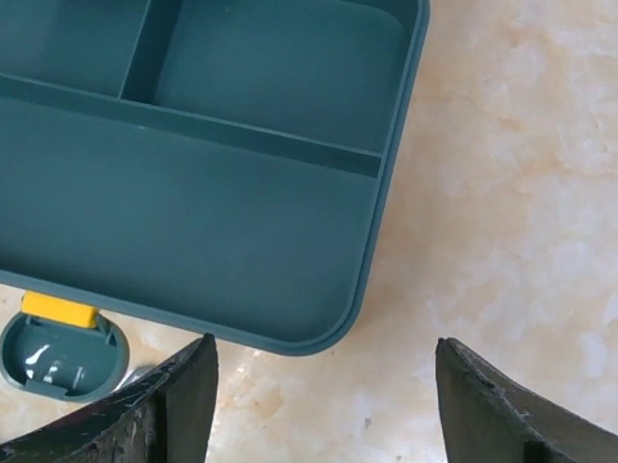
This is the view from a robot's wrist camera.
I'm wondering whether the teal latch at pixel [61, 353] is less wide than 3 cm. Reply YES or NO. NO.
